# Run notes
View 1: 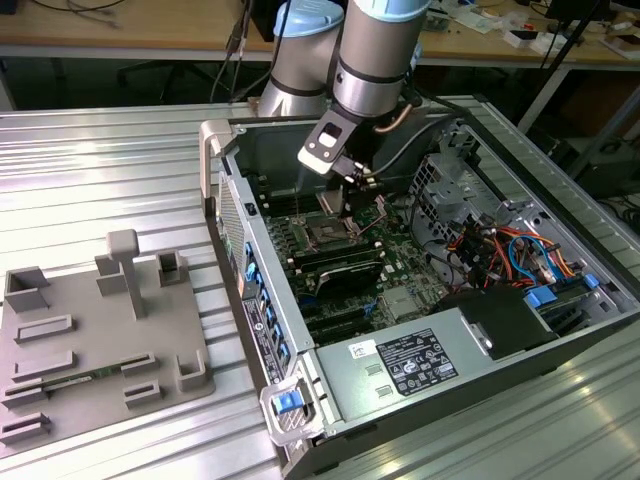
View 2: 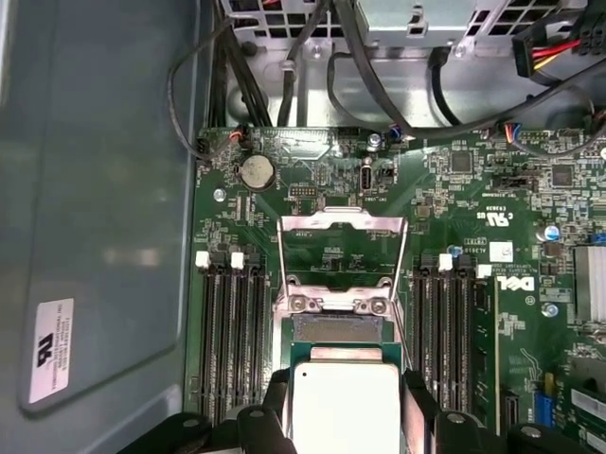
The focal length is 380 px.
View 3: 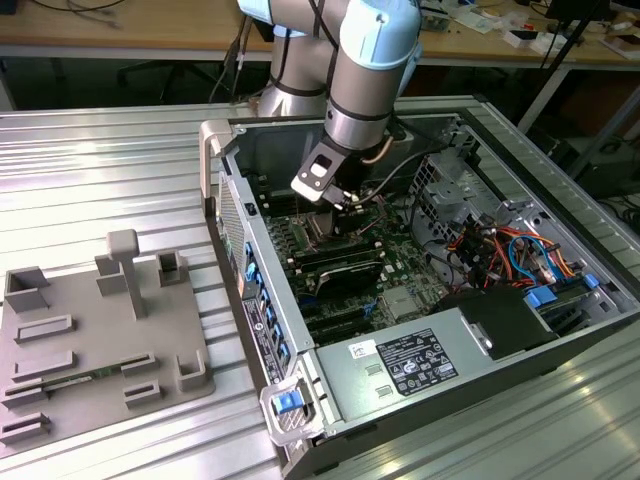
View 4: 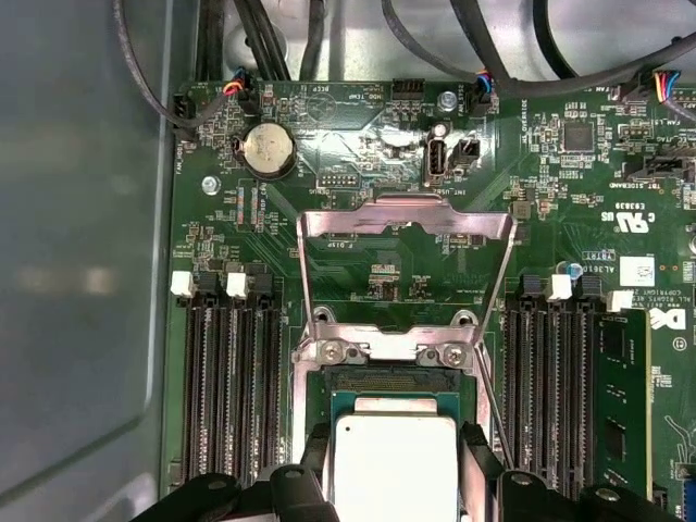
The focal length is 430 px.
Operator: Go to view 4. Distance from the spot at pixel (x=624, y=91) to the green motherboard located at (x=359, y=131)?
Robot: 10.5 centimeters
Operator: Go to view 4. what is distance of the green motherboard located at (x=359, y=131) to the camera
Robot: 17.3 centimeters
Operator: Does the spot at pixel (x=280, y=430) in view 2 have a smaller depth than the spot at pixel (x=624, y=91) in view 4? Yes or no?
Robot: yes
